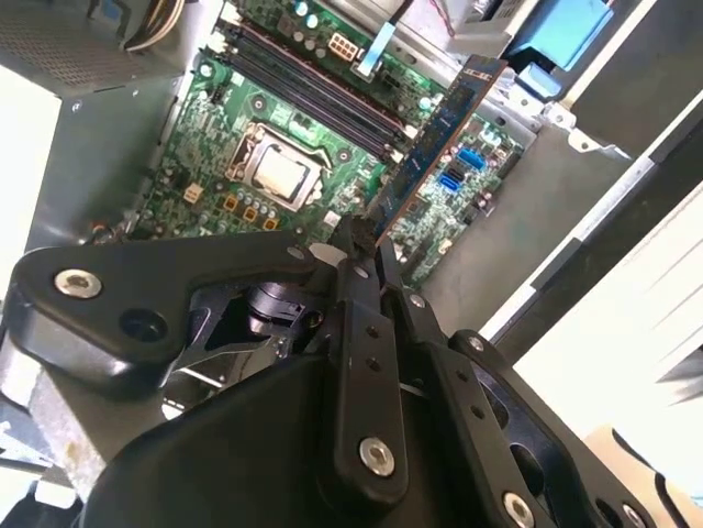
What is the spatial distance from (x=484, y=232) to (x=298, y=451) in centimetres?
30.3

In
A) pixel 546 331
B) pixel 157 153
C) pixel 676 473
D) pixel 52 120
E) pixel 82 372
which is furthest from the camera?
pixel 676 473

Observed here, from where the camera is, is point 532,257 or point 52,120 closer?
point 52,120

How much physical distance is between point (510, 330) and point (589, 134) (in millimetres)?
104

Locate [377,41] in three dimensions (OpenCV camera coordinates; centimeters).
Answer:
(1.8, -15.0, 29.3)

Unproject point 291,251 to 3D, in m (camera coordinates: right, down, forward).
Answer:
(-0.015, -0.003, 0.110)

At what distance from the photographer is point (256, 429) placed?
0.07 m

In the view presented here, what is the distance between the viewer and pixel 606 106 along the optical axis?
198mm

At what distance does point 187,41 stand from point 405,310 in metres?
0.30

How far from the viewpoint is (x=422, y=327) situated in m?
0.12

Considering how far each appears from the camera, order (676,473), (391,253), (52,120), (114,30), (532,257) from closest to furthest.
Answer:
(391,253) < (52,120) < (532,257) < (114,30) < (676,473)

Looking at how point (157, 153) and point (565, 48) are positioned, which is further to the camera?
point (157, 153)

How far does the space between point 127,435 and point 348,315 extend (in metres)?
0.05

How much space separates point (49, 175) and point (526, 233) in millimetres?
280

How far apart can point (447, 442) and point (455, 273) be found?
0.29 metres

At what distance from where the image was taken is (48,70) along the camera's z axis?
210mm

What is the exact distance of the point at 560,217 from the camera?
0.869 ft

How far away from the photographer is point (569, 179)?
0.899 ft

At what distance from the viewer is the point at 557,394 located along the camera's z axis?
18.86 inches

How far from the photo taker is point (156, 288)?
3.00 inches

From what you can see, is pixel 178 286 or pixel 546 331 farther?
pixel 546 331

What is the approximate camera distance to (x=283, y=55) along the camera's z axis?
302 mm

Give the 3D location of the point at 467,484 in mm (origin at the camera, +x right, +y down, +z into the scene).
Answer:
(18, 35, 67)
